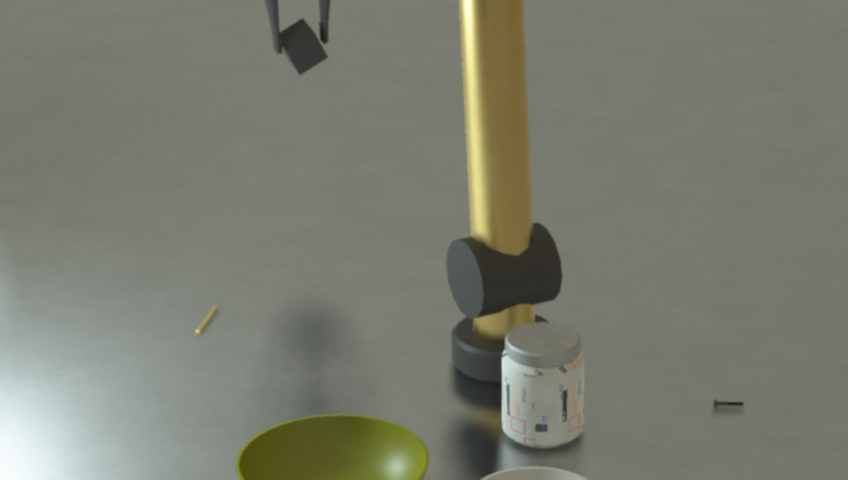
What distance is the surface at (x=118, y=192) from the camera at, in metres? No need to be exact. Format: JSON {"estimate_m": 2.8}
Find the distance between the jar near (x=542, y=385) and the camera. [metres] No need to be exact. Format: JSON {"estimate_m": 2.1}
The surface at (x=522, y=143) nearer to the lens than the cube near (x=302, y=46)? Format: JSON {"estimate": true}
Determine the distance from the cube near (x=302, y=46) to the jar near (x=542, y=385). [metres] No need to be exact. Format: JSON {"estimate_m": 0.7}
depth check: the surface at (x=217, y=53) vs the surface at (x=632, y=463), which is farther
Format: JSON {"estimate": "surface at (x=217, y=53)"}
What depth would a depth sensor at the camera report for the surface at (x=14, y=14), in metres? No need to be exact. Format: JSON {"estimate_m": 3.4}
